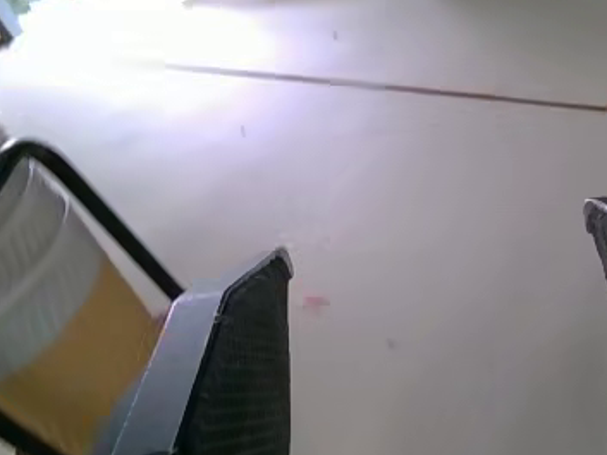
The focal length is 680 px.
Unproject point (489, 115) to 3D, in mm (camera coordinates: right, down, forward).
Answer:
(86, -52, 307)

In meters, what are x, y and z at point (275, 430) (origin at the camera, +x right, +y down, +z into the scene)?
(-0.003, 0.026, 0.088)

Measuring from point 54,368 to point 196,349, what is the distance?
0.527 feet

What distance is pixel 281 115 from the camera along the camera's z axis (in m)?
0.375

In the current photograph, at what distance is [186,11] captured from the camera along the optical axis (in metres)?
0.551

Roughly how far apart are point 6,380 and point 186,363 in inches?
6.33

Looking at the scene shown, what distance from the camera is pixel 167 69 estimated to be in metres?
0.480

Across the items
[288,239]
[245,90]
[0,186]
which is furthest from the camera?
[245,90]

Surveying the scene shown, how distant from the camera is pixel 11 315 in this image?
0.200 m

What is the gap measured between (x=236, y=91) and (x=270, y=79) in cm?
2.2

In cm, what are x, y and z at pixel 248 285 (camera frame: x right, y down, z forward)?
(-0.7, 0.7, 8.6)

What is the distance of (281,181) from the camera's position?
0.329m

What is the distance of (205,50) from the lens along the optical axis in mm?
481

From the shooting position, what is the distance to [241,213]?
321 mm

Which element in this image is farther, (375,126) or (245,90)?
(245,90)

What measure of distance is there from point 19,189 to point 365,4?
305mm

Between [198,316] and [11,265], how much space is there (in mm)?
135

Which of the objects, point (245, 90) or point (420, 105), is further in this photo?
point (245, 90)

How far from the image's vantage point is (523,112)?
0.300 metres

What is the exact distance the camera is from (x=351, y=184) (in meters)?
0.307

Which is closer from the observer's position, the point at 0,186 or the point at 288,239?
the point at 0,186

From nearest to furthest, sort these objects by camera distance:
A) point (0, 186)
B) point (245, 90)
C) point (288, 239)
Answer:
point (0, 186)
point (288, 239)
point (245, 90)
